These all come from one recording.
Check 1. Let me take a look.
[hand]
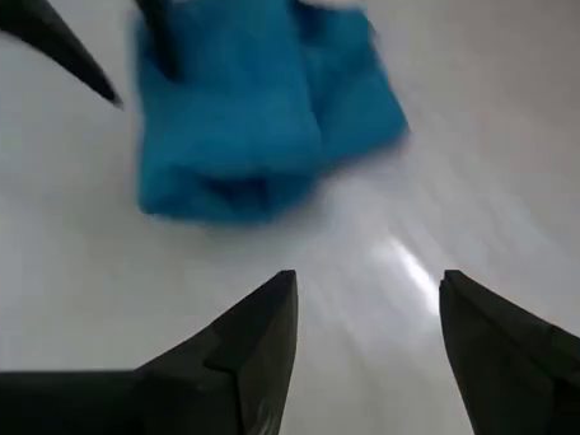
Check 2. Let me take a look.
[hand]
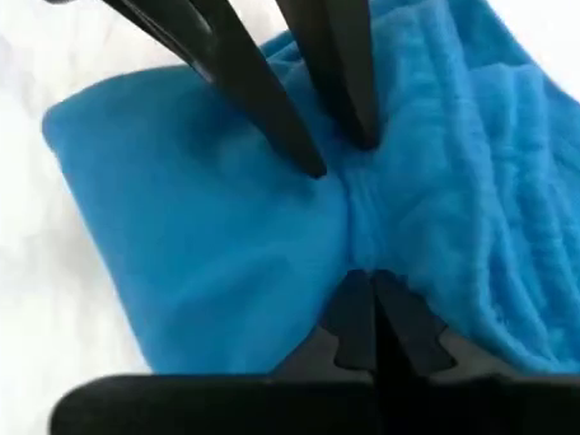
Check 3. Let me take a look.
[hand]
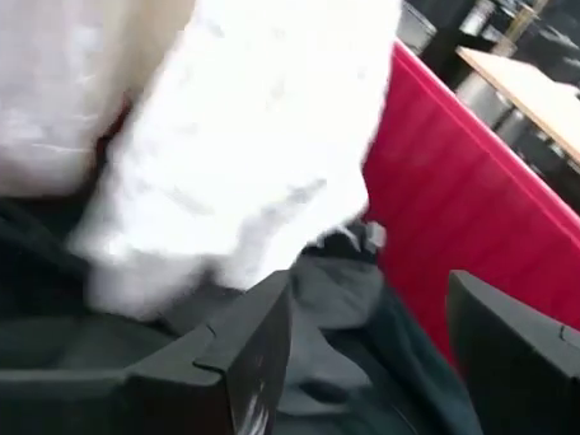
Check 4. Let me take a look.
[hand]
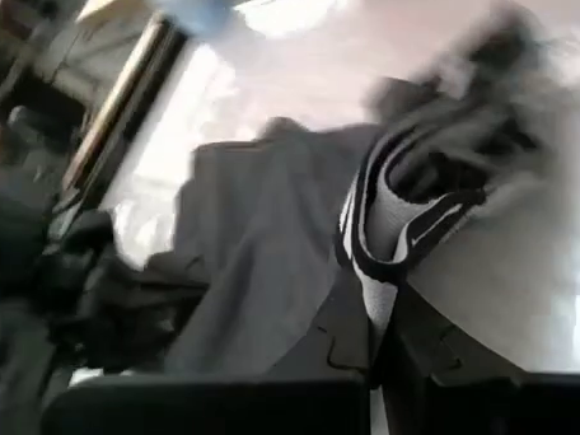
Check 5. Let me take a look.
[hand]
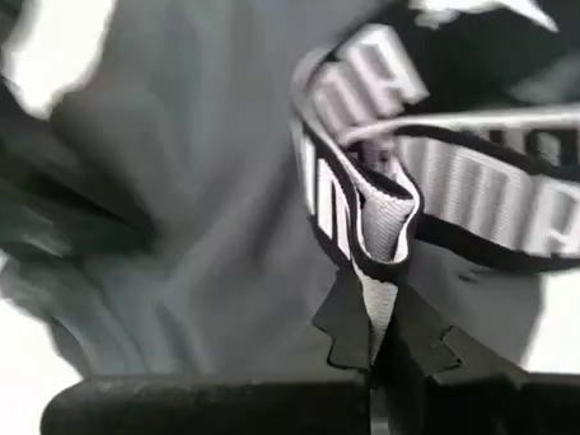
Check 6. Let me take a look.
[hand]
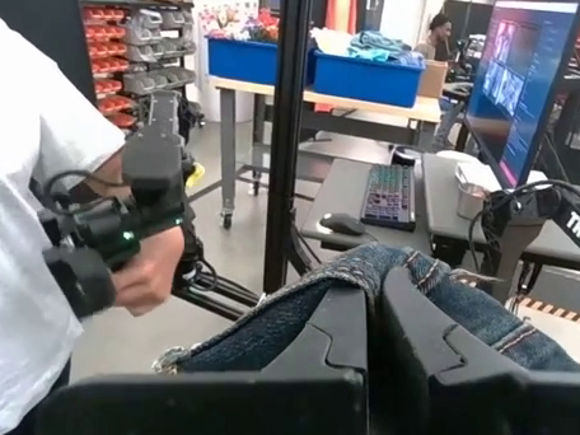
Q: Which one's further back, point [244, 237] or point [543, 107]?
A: point [244, 237]
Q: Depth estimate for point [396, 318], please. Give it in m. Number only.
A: 0.077
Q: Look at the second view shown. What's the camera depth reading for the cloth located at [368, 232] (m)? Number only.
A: 0.117
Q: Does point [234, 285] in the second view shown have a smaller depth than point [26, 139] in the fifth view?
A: yes
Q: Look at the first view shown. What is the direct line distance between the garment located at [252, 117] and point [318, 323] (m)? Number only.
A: 0.121
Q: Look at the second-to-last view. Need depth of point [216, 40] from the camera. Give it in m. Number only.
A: 0.200
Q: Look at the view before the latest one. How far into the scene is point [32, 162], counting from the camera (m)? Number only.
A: 0.152
